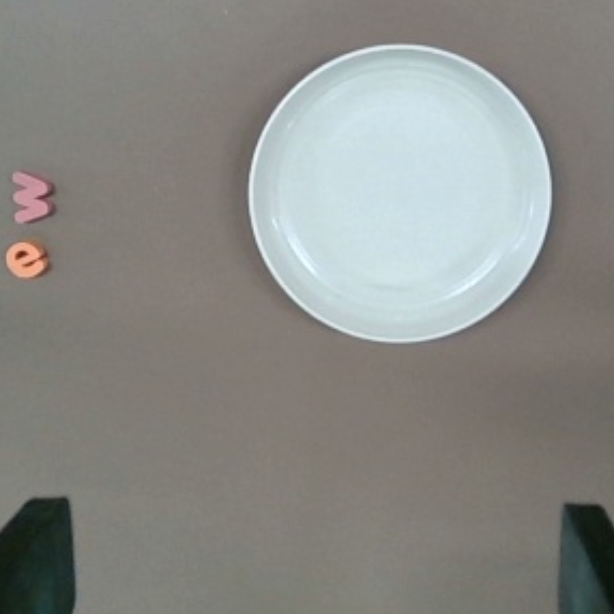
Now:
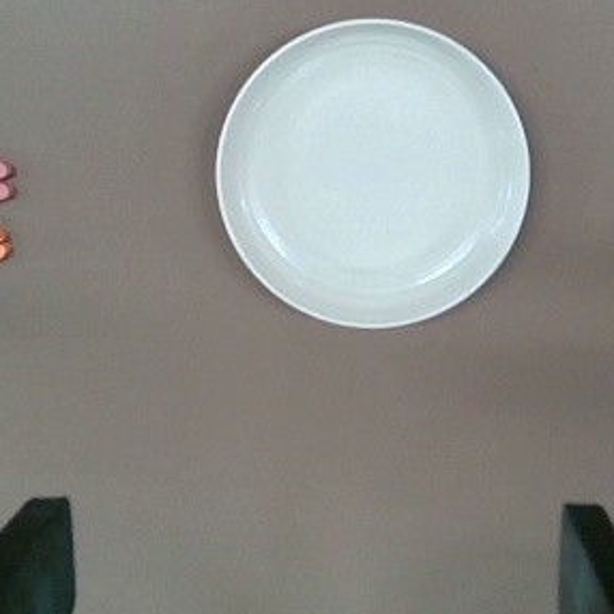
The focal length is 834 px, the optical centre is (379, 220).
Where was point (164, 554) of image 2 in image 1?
[191, 564]
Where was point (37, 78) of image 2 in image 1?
[78, 100]
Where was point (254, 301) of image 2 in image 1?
[283, 316]
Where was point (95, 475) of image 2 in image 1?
[124, 484]
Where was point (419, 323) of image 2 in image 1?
[443, 338]
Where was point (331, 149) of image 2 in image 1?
[359, 169]
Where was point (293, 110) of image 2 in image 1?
[323, 131]
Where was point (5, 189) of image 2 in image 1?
[45, 207]
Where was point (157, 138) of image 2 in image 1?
[192, 158]
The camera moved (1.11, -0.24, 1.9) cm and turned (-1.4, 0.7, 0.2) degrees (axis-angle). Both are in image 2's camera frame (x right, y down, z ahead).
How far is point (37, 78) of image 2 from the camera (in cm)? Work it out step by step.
Match in image 1: (78, 100)
Lens distortion: small
Corrected for the turn = (78, 100) rotated by (1.4, -0.7, -0.2) degrees = (65, 80)
Disparity in x = 65 - 37 = 28 px
Pixels from centre = 65 - 379 = -314 px
Depth = (focal length × move right - pixels from centre × move ahead) / disparity = (834 × 1.11 - (-314) × 1.9) / 28 = (925.74 - (-596.6)) / 28 = 1522.34 / 28 = 54.4 cm
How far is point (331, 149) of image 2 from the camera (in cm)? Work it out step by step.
Match in image 1: (359, 169)
Lens distortion: small
Corrected for the turn = (359, 169) rotated by (1.4, -0.7, -0.2) degrees = (349, 149)
Disparity in x = 349 - 331 = 18 px
Pixels from centre = 349 - 379 = -30 px
Depth = (focal length × move right - pixels from centre × move ahead) / disparity = (834 × 1.11 - (-30) × 1.9) / 18 = (925.74 - (-57)) / 18 = 982.74 / 18 = 54.6 cm
